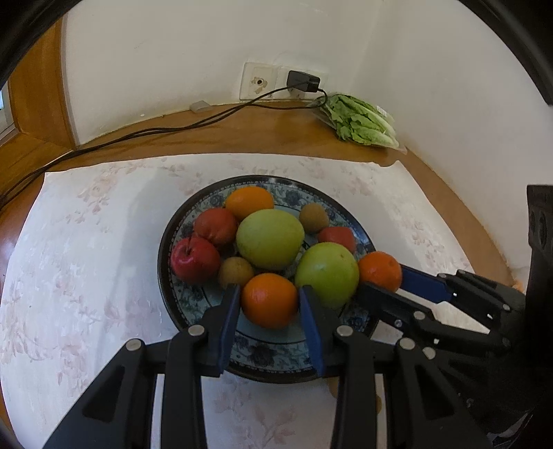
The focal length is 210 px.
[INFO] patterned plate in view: Yep.
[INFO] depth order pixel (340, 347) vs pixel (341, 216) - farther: Pixel (341, 216).
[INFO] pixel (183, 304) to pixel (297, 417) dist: 107 mm.
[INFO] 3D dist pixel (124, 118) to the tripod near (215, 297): Can't see any tripod.
